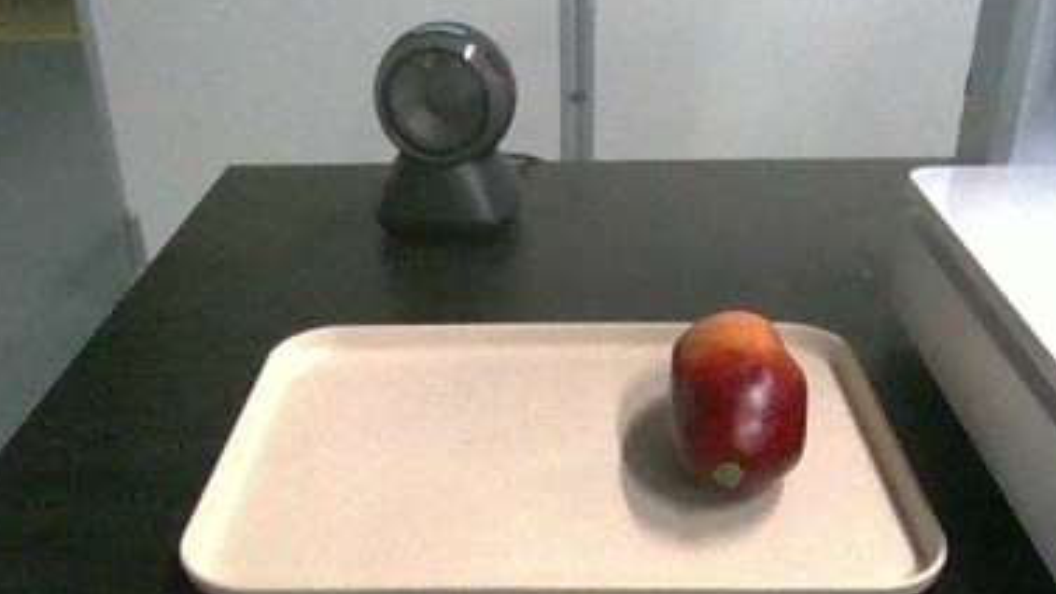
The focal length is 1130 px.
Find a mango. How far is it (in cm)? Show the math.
Location: (740, 399)
Edges: (670, 403), (808, 403)
Apparent span = 808 - 670 = 138 px
Physical span: about 5.7 cm
Depth = focal length * physical span / apparent span = 1130 * 5.7 / 138 = 46.7 cm
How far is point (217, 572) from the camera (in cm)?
44.6
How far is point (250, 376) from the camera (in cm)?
59.4
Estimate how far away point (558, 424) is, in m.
0.54
